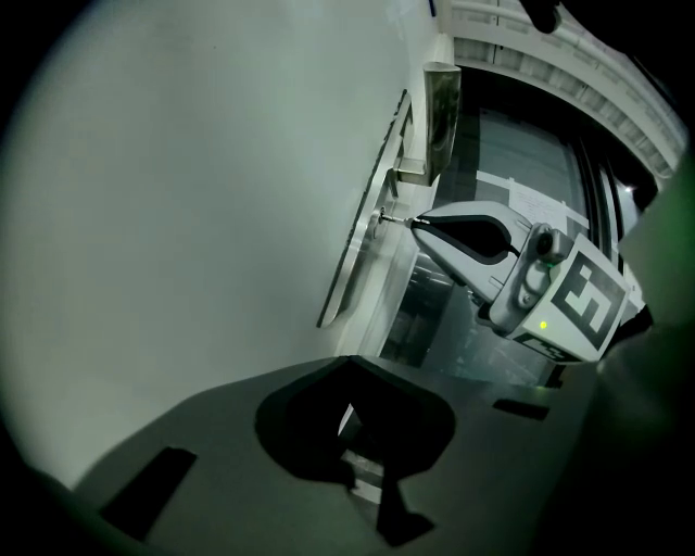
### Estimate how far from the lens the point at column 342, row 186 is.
around 4.6 in

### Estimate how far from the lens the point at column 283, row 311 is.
around 4.2 in

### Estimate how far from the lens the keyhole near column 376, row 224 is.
around 6.9 in

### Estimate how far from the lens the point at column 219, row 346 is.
around 2.6 in

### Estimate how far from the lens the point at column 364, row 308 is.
around 9.2 in

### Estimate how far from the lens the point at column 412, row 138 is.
around 8.1 in

